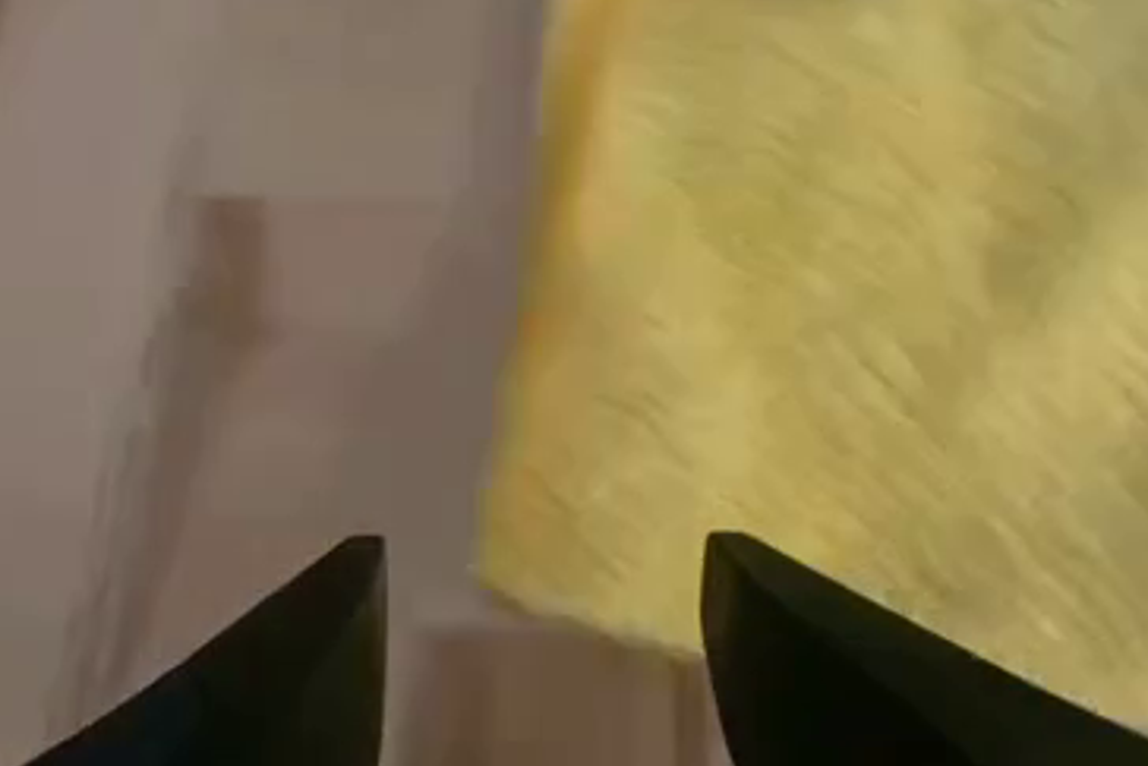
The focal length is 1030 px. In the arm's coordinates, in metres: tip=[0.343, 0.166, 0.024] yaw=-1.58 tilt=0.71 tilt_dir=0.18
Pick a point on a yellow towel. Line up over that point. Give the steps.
Yellow towel: pixel (991, 291)
Spot straight below the gripper: (574, 617)
Error right in the image ≈ 0.060 m
Error up in the image ≈ 0.044 m
Image right, in the arm's axes = (cos(yaw), sin(yaw)) = (cos(-1.58), sin(-1.58)) = (-0.009, -1.000)
Image up, in the arm's axes = (-sin(yaw), cos(yaw)) = (1.000, -0.009)
Move = error right × image right + error up × image up = 0.060 × (-0.009, -1.000) + 0.044 × (1.000, -0.009) = (0.043, -0.060) m
New position = tip + move = (0.343, 0.166) + (0.043, -0.060) = (0.386, 0.106) m
Length of the move = √(0.043² + (-0.060)²) = 0.074 m
Lined up before the move (within 0.02 m)? 0.074 ≥ 0.02, so no
